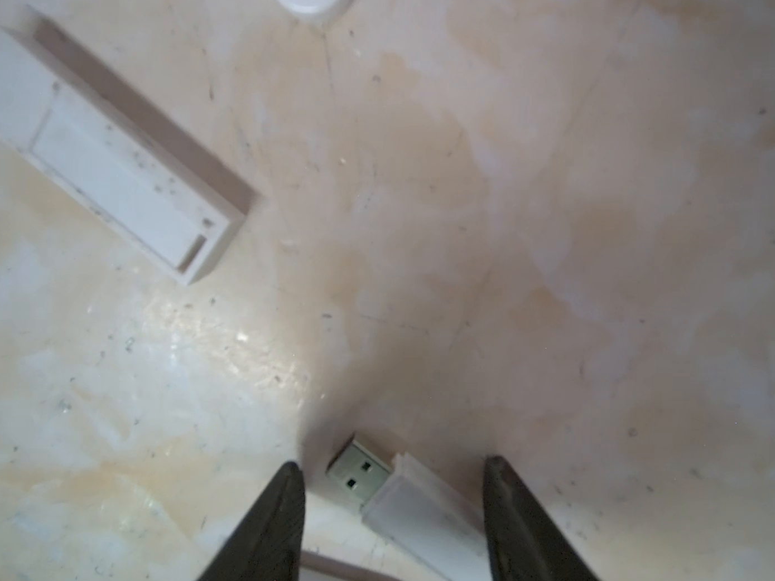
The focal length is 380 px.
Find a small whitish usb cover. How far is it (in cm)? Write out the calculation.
Pixel: (417, 512)
Edges: (418, 560), (464, 498)
Size in pixels = √((464 - 418)² + (560 - 498)²) = 77 px
True size ≈ 2.0 cm
Depth = focal length × true size / size in pixels = 380 × 2.0 / 77 = 9.9 cm
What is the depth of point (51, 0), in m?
0.08
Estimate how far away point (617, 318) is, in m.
0.09
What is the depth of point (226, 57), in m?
0.08
